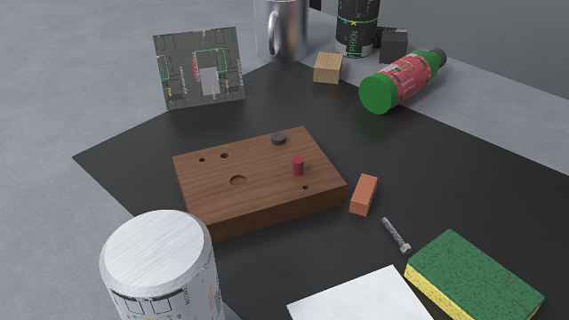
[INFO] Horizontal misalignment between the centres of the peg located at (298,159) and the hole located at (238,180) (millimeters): 62
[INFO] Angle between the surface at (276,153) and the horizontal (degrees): 0
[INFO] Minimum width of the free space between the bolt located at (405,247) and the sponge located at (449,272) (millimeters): 12
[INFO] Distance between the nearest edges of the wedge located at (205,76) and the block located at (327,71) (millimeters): 109
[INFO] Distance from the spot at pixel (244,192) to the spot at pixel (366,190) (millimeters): 125
